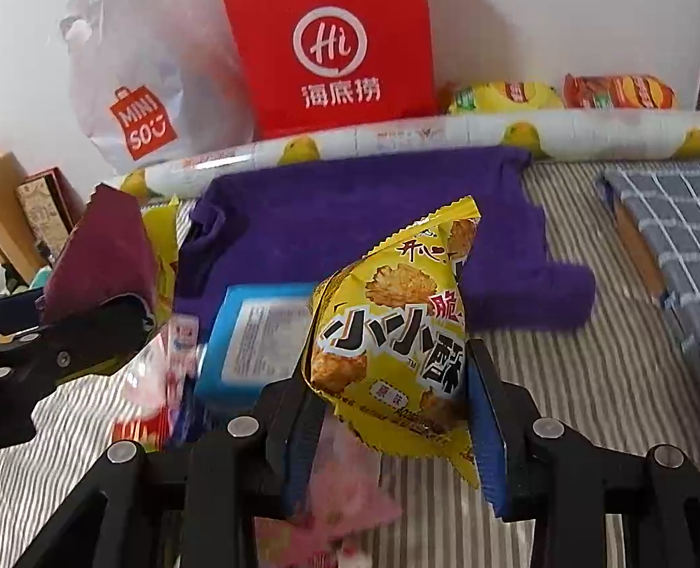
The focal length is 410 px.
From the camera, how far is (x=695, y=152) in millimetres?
362

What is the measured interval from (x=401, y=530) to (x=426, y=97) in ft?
1.422

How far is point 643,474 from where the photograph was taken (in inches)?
2.44

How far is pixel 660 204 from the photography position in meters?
0.294

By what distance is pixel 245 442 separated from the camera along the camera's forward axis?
0.078 m

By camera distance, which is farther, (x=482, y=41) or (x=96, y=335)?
(x=482, y=41)

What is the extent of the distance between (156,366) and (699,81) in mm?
830

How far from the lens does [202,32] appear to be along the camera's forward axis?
437 millimetres

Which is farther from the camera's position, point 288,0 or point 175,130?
point 175,130

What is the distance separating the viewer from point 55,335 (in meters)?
0.111

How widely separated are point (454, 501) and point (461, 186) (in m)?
0.306

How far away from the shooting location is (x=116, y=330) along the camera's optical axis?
13.4 cm

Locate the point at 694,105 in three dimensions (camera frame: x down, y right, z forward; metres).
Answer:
(-0.289, 0.572, 0.460)

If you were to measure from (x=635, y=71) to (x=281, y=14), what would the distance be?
517 millimetres

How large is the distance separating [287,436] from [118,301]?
90 mm

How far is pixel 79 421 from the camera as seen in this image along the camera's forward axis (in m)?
0.301

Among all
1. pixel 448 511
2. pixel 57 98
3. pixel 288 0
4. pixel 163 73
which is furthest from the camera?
pixel 57 98

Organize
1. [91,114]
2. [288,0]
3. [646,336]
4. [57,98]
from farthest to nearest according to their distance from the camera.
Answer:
1. [57,98]
2. [91,114]
3. [288,0]
4. [646,336]

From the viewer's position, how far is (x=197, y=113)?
0.464 meters

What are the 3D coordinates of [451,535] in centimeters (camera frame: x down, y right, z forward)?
(14.8, 5.4, 20.2)

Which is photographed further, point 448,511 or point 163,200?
point 163,200

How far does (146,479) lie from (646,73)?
2.349 ft

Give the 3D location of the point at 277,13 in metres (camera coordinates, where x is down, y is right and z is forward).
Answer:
(-0.294, -0.088, 0.380)
